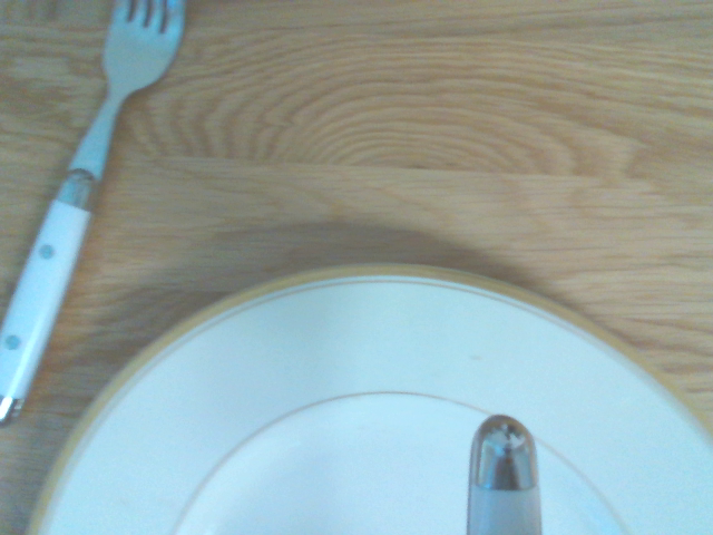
range to the white-handled fork at <67, 201>: 246 mm
the point at <685, 280> to the white-handled fork at <67, 201> dist: 224 mm
the wooden table at <446, 134> distance from lens: 253 mm
range to the point at <531, 106>: 252 mm
3D dist the point at <531, 106> to the wooden table at <446, 134>: 33 mm
direct distance the point at <74, 115>–the point at <541, 190>: 179 mm
